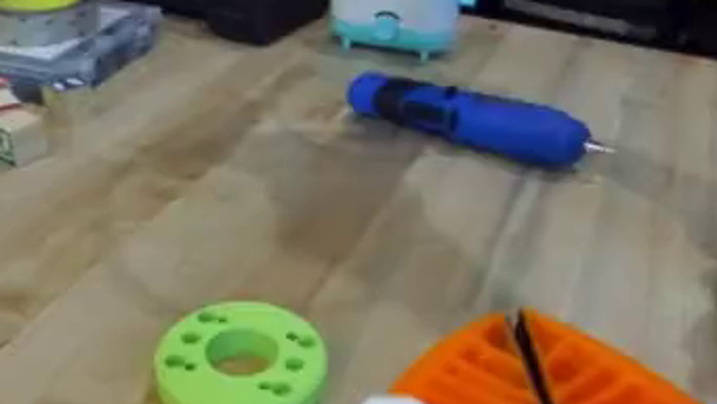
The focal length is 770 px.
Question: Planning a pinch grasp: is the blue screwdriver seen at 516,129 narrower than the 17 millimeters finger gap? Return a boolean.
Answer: false

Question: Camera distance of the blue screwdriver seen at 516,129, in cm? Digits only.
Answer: 61

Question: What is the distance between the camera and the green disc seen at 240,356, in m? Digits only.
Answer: 0.41

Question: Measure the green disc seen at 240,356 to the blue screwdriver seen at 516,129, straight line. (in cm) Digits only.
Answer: 32

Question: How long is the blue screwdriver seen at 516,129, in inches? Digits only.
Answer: 9

